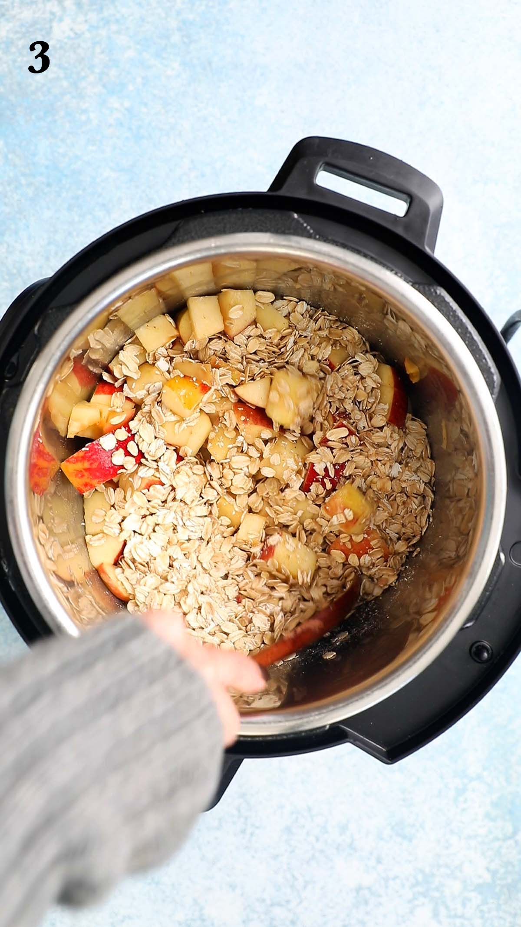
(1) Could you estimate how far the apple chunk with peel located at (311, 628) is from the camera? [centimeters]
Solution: approx. 58.3 cm
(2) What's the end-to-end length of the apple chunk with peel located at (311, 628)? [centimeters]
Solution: approx. 6.7 cm
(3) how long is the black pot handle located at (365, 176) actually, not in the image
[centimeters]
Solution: approx. 7.5 cm
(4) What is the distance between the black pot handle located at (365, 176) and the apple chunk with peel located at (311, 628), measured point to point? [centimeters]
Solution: approx. 24.2 cm
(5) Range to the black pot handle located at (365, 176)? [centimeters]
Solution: approx. 49.1 cm
